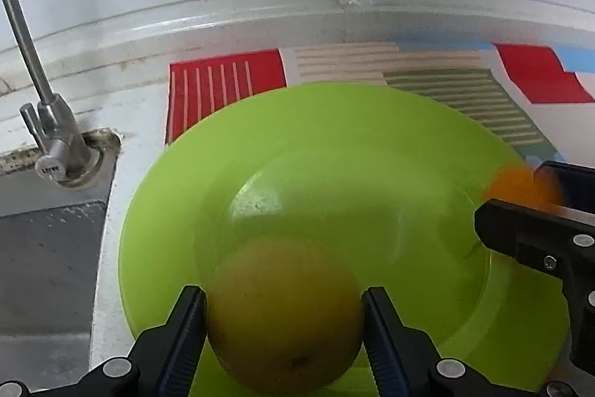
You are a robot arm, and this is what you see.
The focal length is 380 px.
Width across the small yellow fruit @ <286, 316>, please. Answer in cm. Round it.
Width-wise, the small yellow fruit @ <286, 316> comes in at 4 cm.

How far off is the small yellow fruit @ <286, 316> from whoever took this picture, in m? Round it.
From the viewpoint of this photo, the small yellow fruit @ <286, 316> is 0.09 m away.

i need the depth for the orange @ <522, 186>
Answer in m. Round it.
The orange @ <522, 186> sits 0.15 m from the camera.

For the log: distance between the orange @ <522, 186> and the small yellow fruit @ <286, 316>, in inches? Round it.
In the real scene, the orange @ <522, 186> and the small yellow fruit @ <286, 316> are separated by 5 in, point to point.

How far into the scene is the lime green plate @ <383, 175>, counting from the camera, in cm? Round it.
From the lens, the lime green plate @ <383, 175> is about 21 cm away.

